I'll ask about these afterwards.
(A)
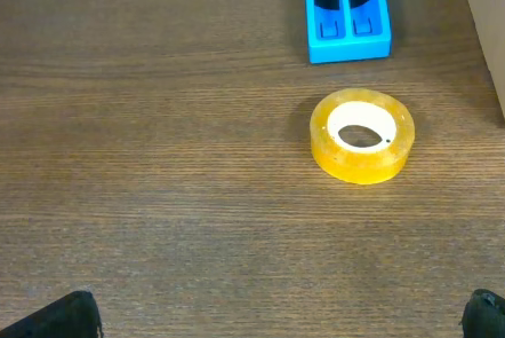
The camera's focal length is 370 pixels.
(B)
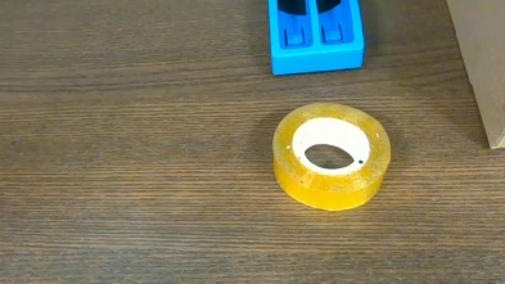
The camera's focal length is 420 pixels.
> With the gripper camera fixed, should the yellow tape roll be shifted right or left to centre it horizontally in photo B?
Left
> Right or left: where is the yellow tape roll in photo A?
Right
